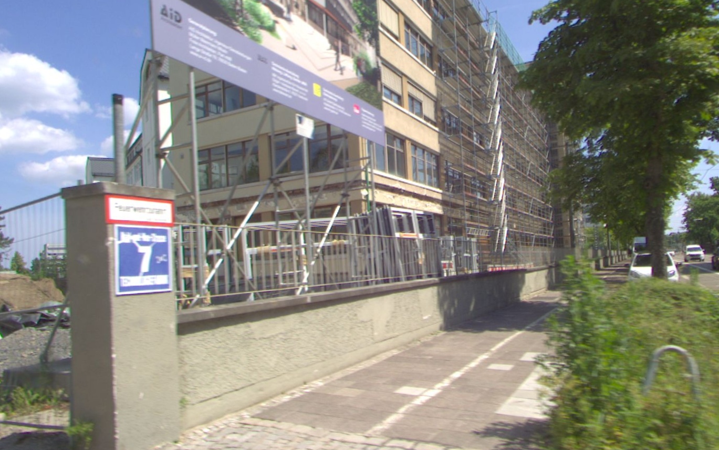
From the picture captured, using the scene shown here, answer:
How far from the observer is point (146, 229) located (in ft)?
13.5

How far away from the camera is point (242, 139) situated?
99.5 feet

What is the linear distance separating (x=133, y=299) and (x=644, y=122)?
37.3 feet

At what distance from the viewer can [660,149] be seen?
467 inches

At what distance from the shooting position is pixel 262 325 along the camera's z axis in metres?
5.34

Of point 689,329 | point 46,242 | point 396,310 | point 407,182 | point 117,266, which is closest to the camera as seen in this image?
point 117,266

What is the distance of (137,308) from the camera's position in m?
3.96

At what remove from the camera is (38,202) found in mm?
4473

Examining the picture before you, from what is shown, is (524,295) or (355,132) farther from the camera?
(524,295)

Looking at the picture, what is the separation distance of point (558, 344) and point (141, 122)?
6585 mm

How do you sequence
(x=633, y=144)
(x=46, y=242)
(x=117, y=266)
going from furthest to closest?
(x=633, y=144)
(x=46, y=242)
(x=117, y=266)

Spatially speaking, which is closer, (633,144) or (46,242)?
(46,242)

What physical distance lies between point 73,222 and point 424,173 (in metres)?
31.3

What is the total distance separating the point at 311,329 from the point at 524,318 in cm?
703

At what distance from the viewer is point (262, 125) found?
760 cm

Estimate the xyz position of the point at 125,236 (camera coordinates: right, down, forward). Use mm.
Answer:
(-1714, 82, 3931)

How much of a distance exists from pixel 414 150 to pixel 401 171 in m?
3.70

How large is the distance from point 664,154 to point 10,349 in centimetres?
1429

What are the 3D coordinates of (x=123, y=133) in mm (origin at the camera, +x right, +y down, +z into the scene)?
(-1838, -682, 4216)

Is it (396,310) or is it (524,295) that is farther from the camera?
(524,295)

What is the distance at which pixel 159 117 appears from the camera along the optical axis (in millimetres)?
5811

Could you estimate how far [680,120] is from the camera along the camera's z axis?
11.2 metres

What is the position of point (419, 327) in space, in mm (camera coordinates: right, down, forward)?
(1051, 1690, 8771)
